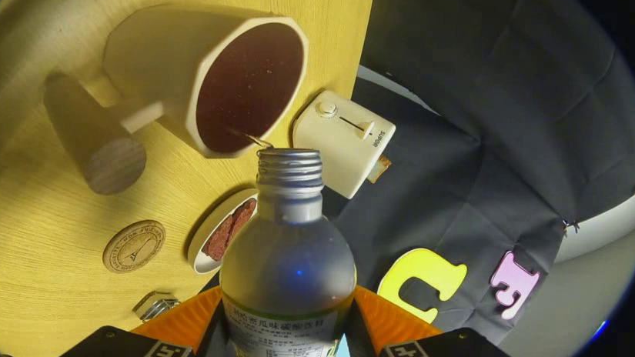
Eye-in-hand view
Give the range difference of the surface at (386, 196) relative to the coaster at pixel (134, 245).
Answer:
58.7 centimeters
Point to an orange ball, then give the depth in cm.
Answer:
Not in the image
